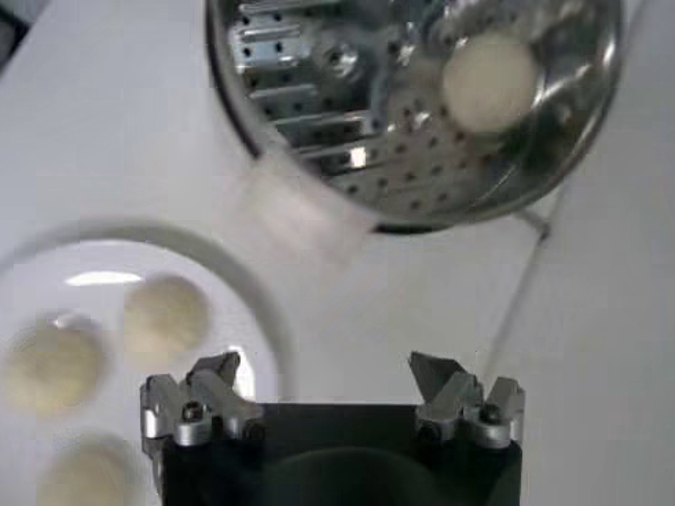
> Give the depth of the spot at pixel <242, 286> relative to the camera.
0.469 m
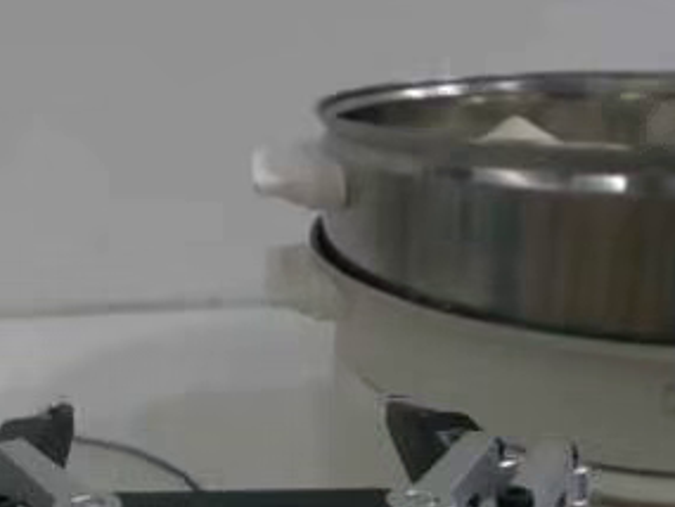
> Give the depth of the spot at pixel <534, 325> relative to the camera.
0.321 m
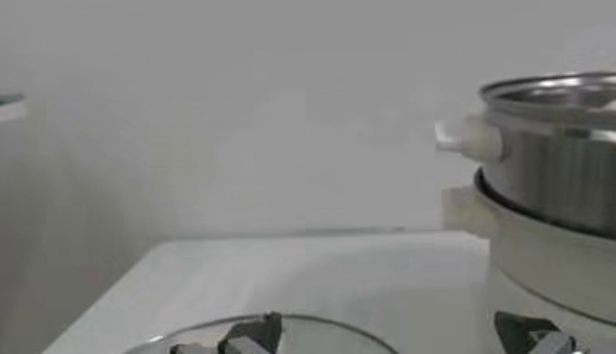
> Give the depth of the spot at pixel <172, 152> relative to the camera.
0.767 m
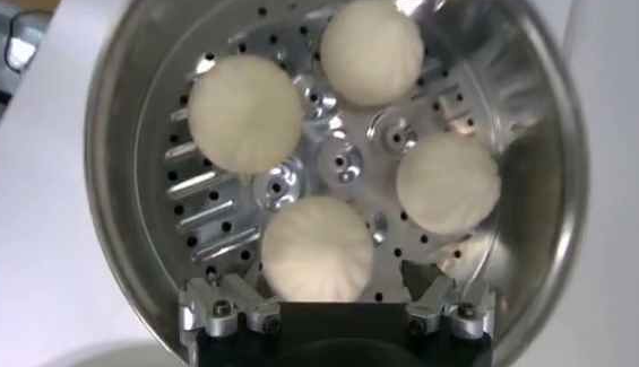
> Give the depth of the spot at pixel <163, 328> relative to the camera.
0.218 m
